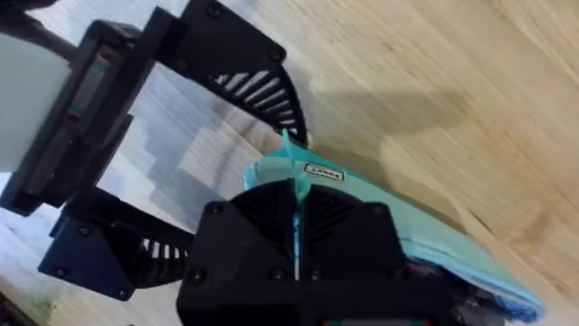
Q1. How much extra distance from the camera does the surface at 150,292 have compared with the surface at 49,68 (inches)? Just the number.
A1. 7.6

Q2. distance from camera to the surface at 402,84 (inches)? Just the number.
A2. 11.4

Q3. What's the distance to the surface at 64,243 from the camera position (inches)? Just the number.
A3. 7.1

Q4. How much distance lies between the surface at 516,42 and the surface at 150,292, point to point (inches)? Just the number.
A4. 15.9

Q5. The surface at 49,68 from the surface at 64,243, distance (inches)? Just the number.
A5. 3.9

